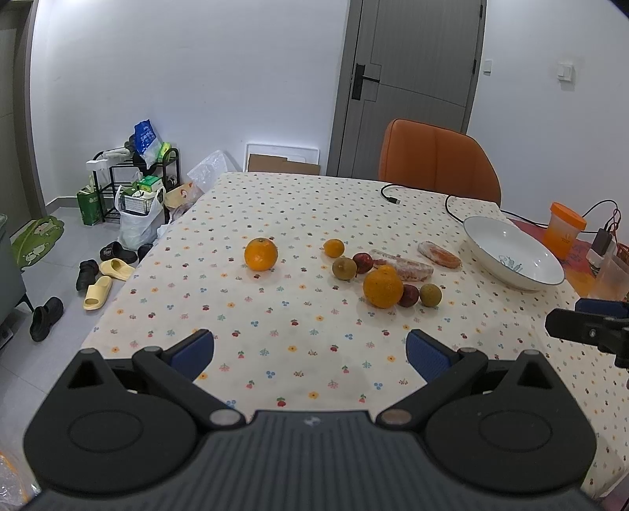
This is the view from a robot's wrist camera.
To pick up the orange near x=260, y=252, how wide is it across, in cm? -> 3.8 cm
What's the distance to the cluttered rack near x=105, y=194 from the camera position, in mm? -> 1745 mm
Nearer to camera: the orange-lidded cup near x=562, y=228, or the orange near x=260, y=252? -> The orange
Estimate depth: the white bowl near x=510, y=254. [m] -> 0.447 m
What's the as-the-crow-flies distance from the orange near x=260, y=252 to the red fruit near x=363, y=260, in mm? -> 121 mm
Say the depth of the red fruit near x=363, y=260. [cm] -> 34.5 cm
